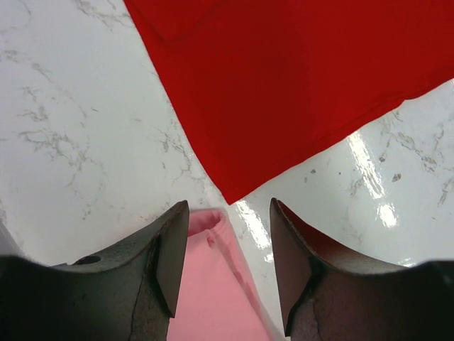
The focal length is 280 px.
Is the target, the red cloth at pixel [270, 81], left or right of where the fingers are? right
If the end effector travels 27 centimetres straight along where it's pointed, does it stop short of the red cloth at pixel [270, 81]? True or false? false
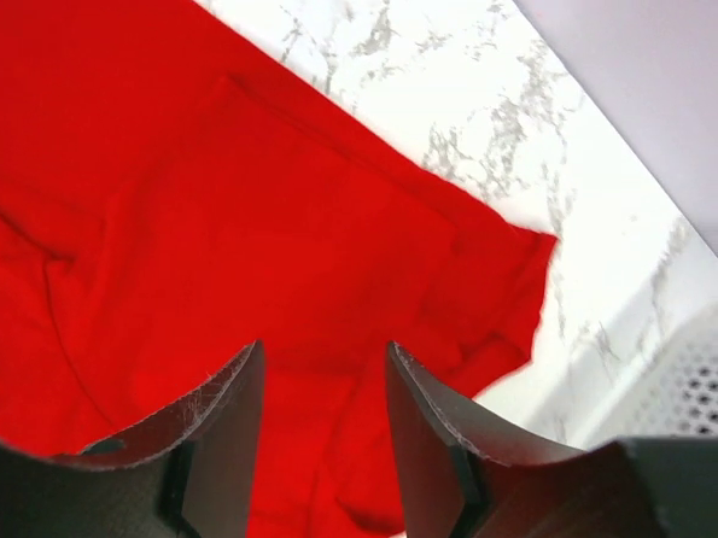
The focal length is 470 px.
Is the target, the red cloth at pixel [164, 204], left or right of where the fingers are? left
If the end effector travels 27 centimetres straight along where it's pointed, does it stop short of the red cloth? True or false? false
